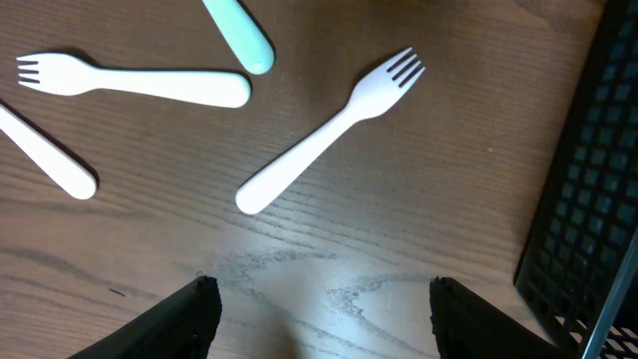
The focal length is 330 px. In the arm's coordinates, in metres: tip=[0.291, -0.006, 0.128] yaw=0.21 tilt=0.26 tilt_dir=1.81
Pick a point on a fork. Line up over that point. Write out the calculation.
Fork: at (382, 88)
Spot straight below the gripper: (321, 188)
Offset right in the image ~ 0.038 m
Offset up in the image ~ 0.070 m
Image right, in the arm's axes = (cos(yaw), sin(yaw)) = (cos(0.21), sin(0.21)) = (0.978, 0.208)
Image up, in the arm's axes = (-sin(yaw), cos(yaw)) = (-0.208, 0.978)
Move = offset right * image right + offset up * image up = 0.038 * (0.978, 0.208) + 0.070 * (-0.208, 0.978) = (0.023, 0.076) m
Target = tip + move = (0.291, -0.006) + (0.023, 0.076) = (0.314, 0.070) m
Distance to move = sqrt(0.023**2 + 0.076**2) = 0.079 m
Lined up before moving (within 0.02 m)? 0.079 >= 0.02, so no
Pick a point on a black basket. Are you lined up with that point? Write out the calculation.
Black basket: at (576, 282)
Spot straight below the gripper: (321, 188)
Offset right in the image ~ 0.146 m
Offset up in the image ~ -0.040 m
Image right, in the arm's axes = (cos(yaw), sin(yaw)) = (cos(0.21), sin(0.21)) = (0.978, 0.208)
Image up, in the arm's axes = (-sin(yaw), cos(yaw)) = (-0.208, 0.978)
Move = offset right * image right + offset up * image up = 0.146 * (0.978, 0.208) + (-0.040) * (-0.208, 0.978) = (0.151, -0.009) m
Target = tip + move = (0.291, -0.006) + (0.151, -0.009) = (0.442, -0.015) m
Distance to move = sqrt(0.151**2 + (-0.009)**2) = 0.151 m
Lined up (within 0.02 m)? 0.151 >= 0.02, so no
